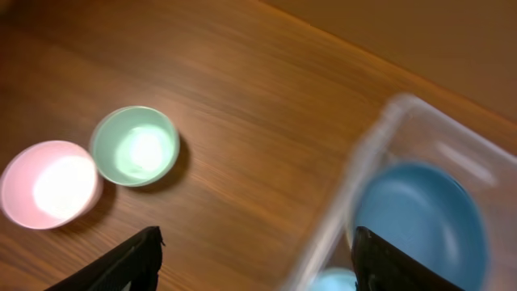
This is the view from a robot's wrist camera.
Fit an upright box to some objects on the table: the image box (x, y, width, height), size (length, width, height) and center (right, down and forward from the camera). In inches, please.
green cup: [90, 106, 90, 81]; [4.9, 4.5, 1.4]; [-7.4, 0.0, 16.0] in

